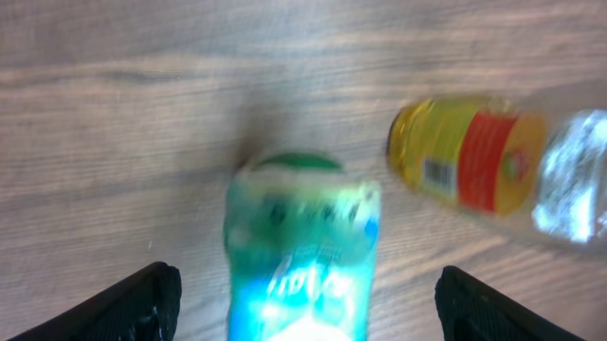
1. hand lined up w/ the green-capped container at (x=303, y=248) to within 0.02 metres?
yes
